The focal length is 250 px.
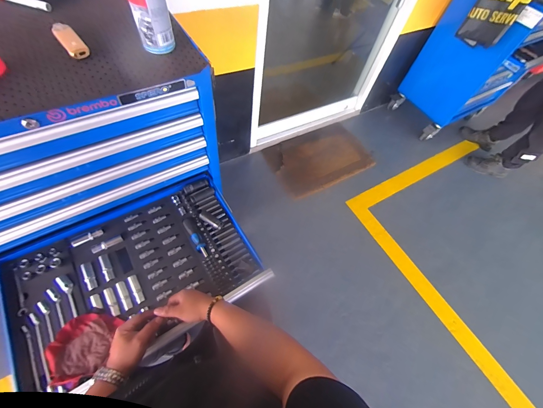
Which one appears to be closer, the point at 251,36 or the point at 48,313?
the point at 48,313

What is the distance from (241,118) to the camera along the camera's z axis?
1396mm

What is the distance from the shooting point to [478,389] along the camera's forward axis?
44.69 inches

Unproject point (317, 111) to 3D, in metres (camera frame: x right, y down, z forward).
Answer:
(0.334, -0.661, 1.758)

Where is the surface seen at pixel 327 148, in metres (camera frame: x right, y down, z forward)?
(0.418, -0.416, 1.826)

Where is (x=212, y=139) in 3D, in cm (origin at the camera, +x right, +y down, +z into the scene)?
(-17.1, -18.6, 70.7)

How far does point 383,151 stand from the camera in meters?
2.154

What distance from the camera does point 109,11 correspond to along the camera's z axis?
1.888 ft

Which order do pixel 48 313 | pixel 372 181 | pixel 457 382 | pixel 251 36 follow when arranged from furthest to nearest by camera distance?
pixel 372 181 → pixel 457 382 → pixel 251 36 → pixel 48 313

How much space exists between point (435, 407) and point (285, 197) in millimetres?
1216

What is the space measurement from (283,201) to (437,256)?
97.7 centimetres

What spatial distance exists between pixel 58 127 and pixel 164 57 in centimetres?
24.6

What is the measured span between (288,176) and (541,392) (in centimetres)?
184.7

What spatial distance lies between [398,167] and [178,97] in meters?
1.648

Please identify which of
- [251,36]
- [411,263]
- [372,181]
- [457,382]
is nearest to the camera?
[251,36]

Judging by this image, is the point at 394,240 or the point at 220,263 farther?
the point at 394,240

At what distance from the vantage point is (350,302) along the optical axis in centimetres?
122.5

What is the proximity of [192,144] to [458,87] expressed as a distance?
1.792 m

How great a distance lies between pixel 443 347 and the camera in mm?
1183

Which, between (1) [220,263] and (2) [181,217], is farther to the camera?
(2) [181,217]

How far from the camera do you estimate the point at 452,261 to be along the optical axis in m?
1.433

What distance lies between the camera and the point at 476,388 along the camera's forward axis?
113.5cm

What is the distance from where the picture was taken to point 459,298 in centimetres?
136.4
